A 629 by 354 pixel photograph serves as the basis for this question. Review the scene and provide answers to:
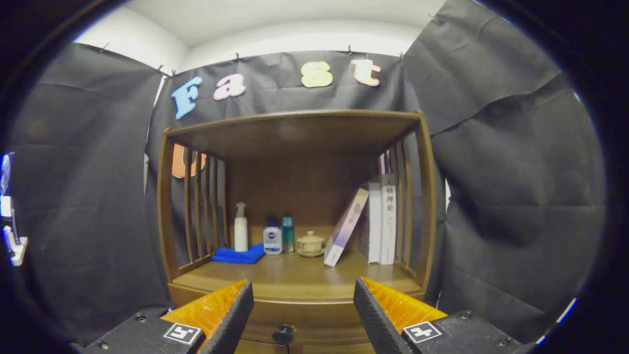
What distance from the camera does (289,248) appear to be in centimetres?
63.1

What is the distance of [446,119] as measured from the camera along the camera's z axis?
0.84 m

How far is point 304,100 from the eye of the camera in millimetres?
1184

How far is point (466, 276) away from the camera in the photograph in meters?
0.59

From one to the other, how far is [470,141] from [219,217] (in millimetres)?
1075

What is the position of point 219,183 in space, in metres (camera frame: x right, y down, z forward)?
(-0.336, 0.021, 0.671)

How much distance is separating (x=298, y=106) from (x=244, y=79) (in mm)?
483

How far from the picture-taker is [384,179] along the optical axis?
1.679 feet

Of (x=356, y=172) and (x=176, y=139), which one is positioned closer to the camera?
(x=176, y=139)

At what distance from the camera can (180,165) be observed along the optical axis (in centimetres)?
100.9

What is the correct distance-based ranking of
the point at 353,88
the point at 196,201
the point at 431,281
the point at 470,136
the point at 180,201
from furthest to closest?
the point at 353,88, the point at 180,201, the point at 431,281, the point at 470,136, the point at 196,201

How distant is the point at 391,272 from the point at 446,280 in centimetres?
63.0

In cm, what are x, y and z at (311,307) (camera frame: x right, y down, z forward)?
(-0.3, 26.5, 29.3)

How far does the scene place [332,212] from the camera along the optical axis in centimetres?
67.1

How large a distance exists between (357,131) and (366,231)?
312mm

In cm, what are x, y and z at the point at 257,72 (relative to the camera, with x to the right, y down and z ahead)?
(-38.5, -86.5, 123.0)

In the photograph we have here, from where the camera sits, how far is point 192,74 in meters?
1.22

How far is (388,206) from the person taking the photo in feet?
1.63

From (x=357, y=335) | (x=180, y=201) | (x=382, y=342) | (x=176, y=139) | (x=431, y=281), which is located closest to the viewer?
(x=382, y=342)

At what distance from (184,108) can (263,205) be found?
110.0 centimetres

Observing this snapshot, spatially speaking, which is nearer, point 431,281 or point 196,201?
point 196,201

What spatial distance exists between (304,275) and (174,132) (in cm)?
49.7

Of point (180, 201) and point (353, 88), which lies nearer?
point (180, 201)
